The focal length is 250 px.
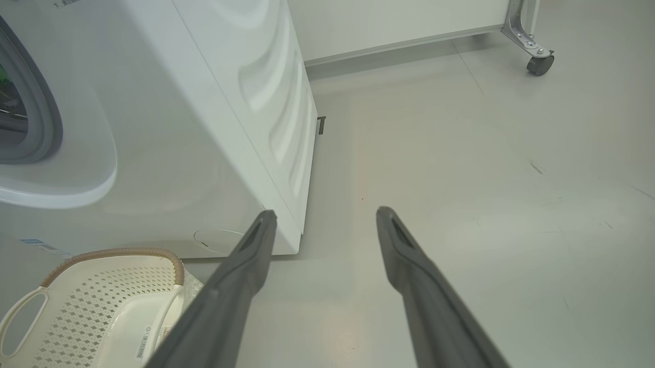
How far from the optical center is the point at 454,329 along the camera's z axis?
6.0cm

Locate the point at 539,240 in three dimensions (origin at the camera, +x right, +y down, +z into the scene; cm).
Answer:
(34.6, 9.5, 40.2)

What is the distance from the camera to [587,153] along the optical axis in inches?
18.99

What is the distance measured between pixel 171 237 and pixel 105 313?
0.749ft

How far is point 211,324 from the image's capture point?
63 mm

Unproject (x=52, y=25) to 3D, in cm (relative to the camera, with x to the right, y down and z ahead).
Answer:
(-19.5, -11.3, 16.9)

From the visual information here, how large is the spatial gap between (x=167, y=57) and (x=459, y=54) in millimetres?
901

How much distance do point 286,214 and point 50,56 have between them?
311mm

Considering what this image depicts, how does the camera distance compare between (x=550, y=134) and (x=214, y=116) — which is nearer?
(x=214, y=116)

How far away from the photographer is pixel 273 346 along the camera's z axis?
1.283 ft

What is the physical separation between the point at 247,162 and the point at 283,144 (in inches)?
5.08

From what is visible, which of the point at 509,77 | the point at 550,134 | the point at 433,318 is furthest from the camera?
the point at 509,77

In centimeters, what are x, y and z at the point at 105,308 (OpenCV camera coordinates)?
(-42.4, 24.4, 47.3)

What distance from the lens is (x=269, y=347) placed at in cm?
39.1

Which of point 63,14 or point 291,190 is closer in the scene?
point 63,14

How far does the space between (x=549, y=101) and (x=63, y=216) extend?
3.330 feet

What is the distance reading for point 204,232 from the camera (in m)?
0.407

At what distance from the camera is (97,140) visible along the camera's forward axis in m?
0.280

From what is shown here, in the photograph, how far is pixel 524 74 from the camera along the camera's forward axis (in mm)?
684

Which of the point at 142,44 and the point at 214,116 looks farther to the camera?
the point at 214,116

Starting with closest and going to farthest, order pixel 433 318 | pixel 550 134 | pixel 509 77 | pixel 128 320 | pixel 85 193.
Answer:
pixel 433 318 < pixel 85 193 < pixel 128 320 < pixel 550 134 < pixel 509 77

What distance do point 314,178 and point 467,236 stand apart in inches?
13.15

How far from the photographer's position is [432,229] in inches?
17.99
